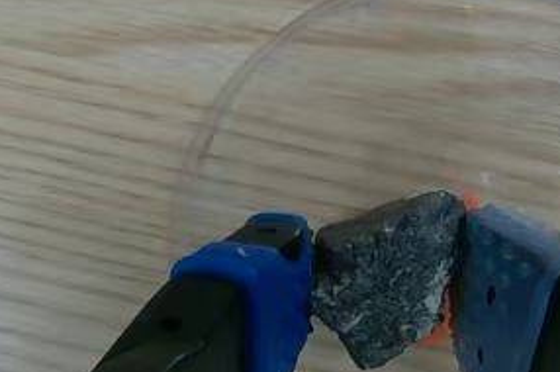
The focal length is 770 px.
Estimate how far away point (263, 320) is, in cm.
11.4
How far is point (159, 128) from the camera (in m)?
0.131
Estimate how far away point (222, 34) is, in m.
0.126
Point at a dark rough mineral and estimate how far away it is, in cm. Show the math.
Position in the image: (382, 263)
Edge pixels: (313, 310), (457, 258)
Size in the image = √((457 - 313)² + (310 - 258)²) = 153 px
Actual size ≈ 2.7 cm
Distance = focal length × actual size / size in the image = 770 × 2.7 / 153 = 13.6 cm
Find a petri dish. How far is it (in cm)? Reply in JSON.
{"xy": [517, 91], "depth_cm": 12.4}
